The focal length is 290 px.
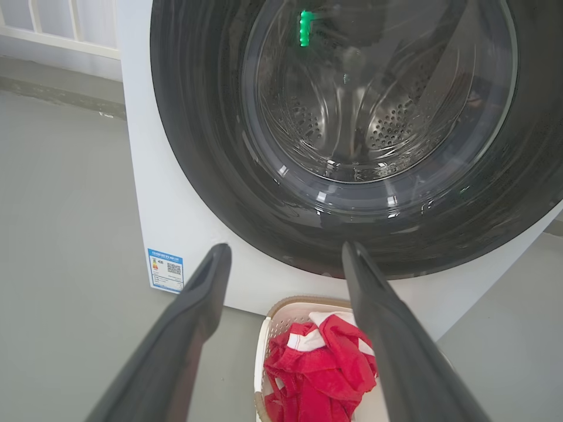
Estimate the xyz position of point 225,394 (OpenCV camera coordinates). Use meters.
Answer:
(-0.097, 0.317, 0.500)

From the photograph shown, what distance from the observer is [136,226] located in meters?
0.755

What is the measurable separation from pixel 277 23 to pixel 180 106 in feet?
0.470

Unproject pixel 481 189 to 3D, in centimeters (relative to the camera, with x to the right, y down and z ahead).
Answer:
(23.8, -2.6, 33.3)

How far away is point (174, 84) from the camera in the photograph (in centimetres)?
31.4

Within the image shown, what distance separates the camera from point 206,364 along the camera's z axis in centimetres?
53.2

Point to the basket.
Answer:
[277,319]

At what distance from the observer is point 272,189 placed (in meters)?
0.398

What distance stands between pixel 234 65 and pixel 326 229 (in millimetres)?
244

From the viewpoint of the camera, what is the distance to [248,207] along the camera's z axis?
394 mm

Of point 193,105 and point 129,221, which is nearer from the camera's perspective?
point 193,105

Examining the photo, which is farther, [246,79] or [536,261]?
[536,261]

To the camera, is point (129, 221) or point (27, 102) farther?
point (27, 102)

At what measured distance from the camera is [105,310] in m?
0.583

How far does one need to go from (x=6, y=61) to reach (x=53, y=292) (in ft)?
3.957

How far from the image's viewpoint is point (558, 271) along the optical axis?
36.70 inches

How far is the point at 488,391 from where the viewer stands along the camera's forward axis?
0.572m

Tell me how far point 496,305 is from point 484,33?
770 millimetres
